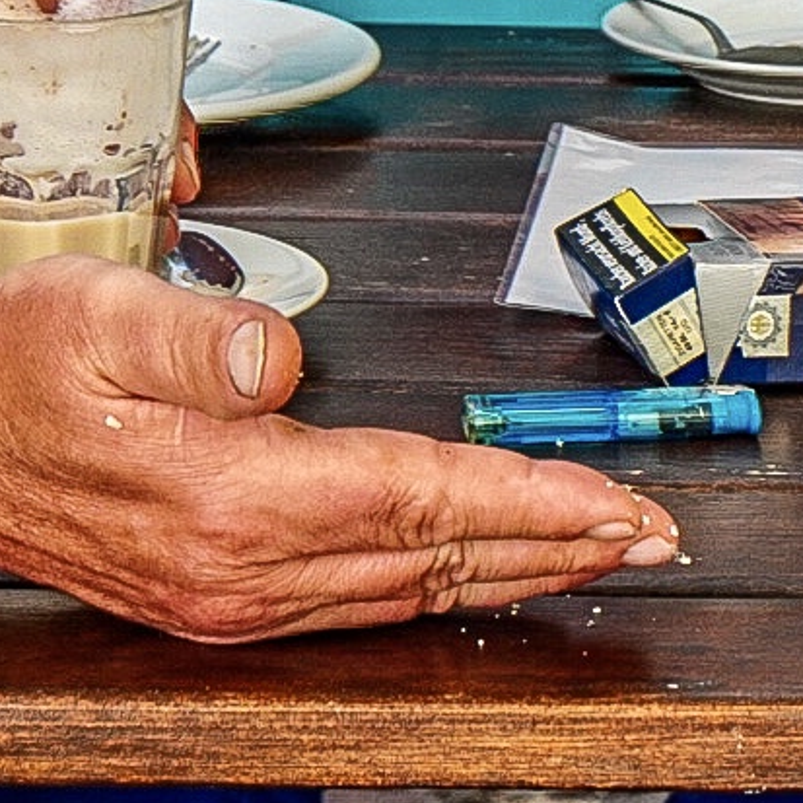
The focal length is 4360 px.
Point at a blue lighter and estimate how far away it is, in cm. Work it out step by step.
Position in the image: (611, 415)
Opposite edges: (465, 420), (759, 409)
Size in pixels = sqrt((759 - 465)^2 + (420 - 409)^2) = 294 px
Physical size: about 7.6 cm
Distance = focal length * physical size / size in pixels = 4360 * 7.6 / 294 = 112.7 cm
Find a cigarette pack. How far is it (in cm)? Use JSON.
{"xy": [737, 282], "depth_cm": 114.8}
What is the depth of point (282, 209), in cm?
132.6
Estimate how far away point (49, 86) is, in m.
1.094
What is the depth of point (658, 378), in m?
1.172
